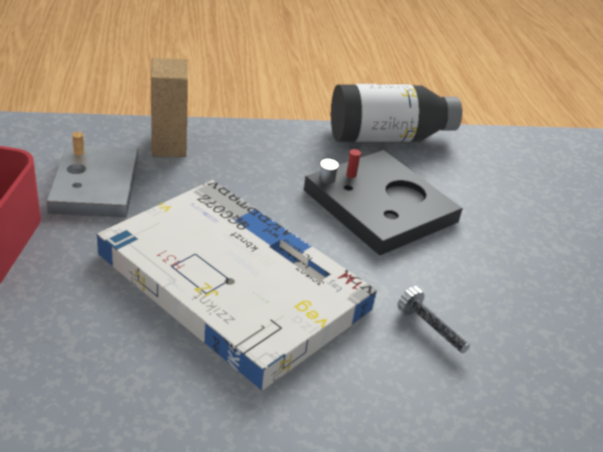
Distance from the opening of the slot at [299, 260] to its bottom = 0.6 cm
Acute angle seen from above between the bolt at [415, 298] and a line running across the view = 53°
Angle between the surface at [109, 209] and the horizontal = 88°
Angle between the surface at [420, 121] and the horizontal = 77°
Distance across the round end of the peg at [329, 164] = 1.3 cm
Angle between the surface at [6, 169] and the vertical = 0°
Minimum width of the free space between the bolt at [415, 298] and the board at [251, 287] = 1.4 cm
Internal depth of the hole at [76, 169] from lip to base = 0.5 cm
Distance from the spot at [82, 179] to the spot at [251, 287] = 17.1 cm
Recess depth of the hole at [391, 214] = 0.4 cm
